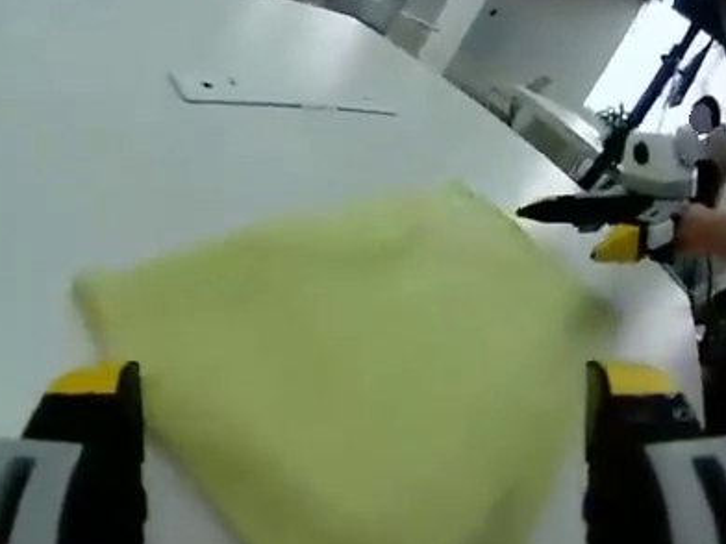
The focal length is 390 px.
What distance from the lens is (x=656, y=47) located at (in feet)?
10.117

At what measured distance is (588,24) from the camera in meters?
3.511

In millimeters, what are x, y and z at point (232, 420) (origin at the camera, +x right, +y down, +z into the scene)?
(-50, 60, 139)

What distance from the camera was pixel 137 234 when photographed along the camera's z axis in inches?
6.99

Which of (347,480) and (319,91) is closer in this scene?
(347,480)

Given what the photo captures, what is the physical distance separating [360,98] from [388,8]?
2.389 metres

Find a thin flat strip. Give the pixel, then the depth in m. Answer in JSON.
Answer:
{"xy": [278, 98], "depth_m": 0.355}

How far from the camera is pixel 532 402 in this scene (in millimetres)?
222

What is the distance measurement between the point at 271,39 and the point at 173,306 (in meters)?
0.492

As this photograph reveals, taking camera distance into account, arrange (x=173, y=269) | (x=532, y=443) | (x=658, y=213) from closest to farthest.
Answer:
(x=173, y=269)
(x=532, y=443)
(x=658, y=213)

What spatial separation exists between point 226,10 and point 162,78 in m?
0.360

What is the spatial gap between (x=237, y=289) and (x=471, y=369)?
13.8 centimetres

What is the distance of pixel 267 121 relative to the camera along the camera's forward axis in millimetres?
320

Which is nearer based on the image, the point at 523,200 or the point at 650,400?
the point at 650,400

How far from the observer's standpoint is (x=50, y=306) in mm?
128

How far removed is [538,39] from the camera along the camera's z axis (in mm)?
3955

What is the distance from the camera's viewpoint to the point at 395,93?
55.8cm

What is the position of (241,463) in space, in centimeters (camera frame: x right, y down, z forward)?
(-4.4, 7.3, 12.7)

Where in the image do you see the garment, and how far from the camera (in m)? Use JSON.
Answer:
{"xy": [343, 370], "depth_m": 0.181}
